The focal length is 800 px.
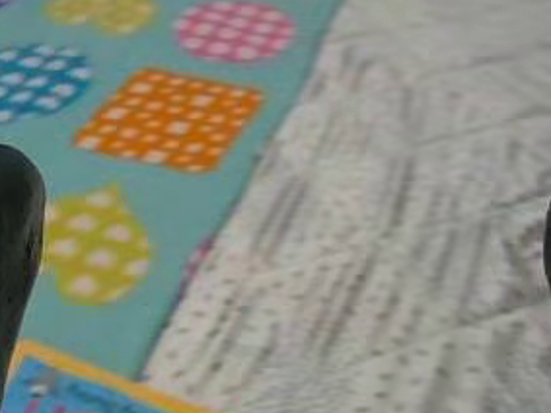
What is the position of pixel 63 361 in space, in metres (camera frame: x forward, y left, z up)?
(0.495, 0.133, -0.097)

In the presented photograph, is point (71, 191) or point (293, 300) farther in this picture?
point (71, 191)

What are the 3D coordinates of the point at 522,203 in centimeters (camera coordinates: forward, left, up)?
(64.0, -19.7, 0.3)

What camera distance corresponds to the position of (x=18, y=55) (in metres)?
0.776

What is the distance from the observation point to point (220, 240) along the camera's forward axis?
596 mm

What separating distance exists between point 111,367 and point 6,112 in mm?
310

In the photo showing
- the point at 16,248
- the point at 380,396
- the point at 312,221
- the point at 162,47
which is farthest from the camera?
the point at 162,47

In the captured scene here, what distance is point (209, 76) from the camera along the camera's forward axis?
762mm

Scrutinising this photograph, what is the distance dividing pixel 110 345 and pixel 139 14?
0.448 m

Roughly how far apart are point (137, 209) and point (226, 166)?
8.9 cm

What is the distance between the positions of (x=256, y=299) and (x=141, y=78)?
29.7 cm

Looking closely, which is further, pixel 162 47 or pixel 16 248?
pixel 162 47

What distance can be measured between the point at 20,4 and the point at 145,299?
45.9cm

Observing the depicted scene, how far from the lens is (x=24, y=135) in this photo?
2.233ft

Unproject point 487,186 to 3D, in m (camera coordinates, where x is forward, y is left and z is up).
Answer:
(0.655, -0.174, 0.017)

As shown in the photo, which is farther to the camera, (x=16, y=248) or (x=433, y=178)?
(x=433, y=178)

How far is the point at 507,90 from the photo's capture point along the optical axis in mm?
765

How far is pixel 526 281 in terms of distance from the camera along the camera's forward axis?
0.575m

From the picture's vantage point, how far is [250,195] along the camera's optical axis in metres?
0.636

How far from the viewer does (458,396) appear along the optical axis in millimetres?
500

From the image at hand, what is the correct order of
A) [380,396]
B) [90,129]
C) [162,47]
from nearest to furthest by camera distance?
[380,396], [90,129], [162,47]

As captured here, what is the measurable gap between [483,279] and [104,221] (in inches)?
11.26

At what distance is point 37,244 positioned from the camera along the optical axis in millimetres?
104
